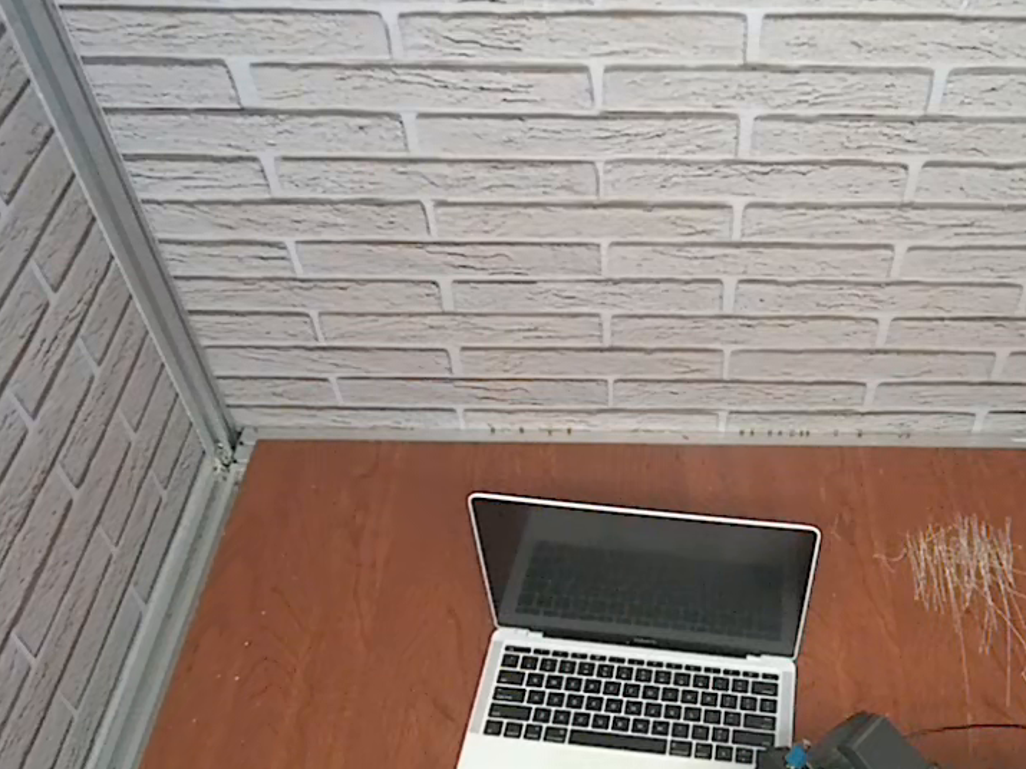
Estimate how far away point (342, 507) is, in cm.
117.2
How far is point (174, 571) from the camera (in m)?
1.16
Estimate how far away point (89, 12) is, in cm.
88.9
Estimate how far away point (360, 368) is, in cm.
119.4
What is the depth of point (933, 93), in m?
0.95
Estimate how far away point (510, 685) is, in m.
1.01
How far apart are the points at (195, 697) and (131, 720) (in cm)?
8.3
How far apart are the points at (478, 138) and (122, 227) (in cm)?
36.6
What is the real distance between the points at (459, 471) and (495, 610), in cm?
24.2
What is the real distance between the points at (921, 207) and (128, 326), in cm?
81.7
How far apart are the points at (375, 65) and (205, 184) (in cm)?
22.8
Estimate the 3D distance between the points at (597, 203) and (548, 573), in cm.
37.8
